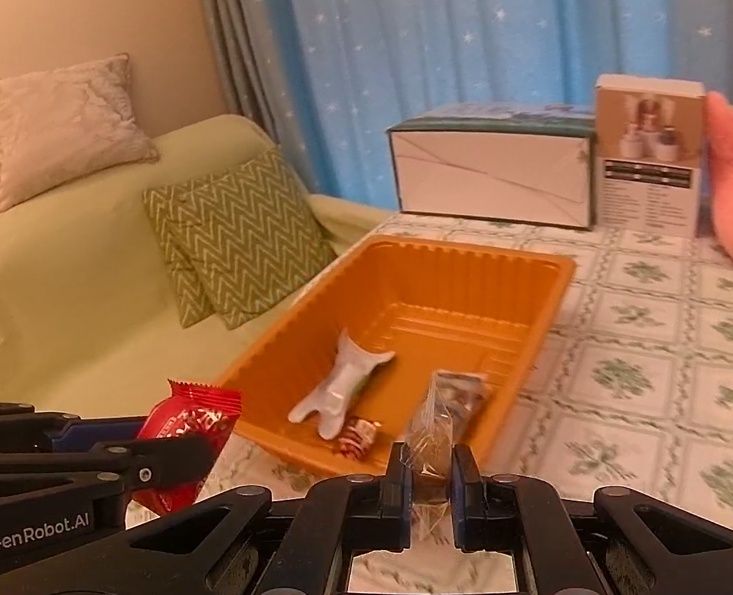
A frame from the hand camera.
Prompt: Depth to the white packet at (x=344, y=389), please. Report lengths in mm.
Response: Around 397 millimeters

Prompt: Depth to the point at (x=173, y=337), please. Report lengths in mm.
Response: Around 1219 millimeters

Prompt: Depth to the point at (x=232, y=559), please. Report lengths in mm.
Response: Around 68 millimeters

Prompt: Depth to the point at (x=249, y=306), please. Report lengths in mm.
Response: Around 1228 millimeters

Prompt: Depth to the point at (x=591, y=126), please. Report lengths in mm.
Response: Around 547 millimeters

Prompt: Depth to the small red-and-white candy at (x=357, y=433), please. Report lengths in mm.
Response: Around 357 millimeters

